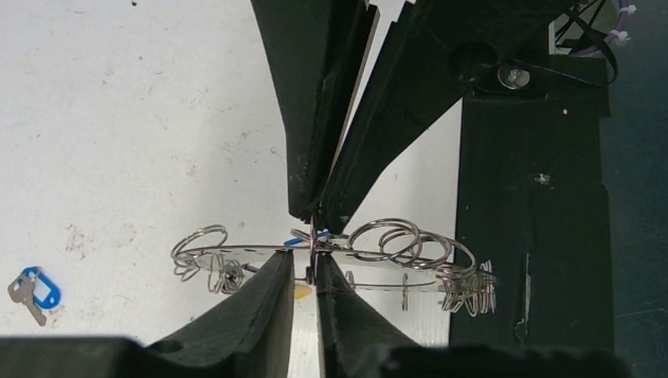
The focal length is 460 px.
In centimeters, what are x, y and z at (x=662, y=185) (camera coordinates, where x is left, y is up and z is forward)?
(-29.5, 0.3, 41.7)

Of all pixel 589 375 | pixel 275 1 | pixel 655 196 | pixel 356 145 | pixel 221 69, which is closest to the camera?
pixel 589 375

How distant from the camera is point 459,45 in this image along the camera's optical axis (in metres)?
0.08

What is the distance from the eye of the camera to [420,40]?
0.263ft

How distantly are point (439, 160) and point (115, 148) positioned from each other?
318 millimetres

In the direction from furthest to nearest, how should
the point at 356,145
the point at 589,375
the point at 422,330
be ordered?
the point at 422,330, the point at 356,145, the point at 589,375

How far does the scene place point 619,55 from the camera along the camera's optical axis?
461mm

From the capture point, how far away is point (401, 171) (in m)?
0.43

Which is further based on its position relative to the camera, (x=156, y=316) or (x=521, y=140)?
(x=521, y=140)

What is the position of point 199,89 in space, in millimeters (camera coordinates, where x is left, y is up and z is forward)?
(138, 102, 471)

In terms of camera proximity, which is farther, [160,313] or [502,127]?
[502,127]

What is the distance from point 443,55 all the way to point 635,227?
0.41 metres

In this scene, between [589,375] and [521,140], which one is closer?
[589,375]

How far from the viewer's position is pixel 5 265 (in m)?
0.42

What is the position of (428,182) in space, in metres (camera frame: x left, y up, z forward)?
(-0.087, 0.005, 0.428)

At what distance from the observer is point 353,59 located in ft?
0.34

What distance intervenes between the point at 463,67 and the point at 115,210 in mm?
422

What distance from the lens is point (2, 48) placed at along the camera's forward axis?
49.9 centimetres

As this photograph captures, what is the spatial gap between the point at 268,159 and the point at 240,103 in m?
0.07

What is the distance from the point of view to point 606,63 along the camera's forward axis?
455 mm

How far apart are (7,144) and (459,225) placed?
1.503ft

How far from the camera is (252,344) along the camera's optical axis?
0.07 meters

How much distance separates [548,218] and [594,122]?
0.11 m
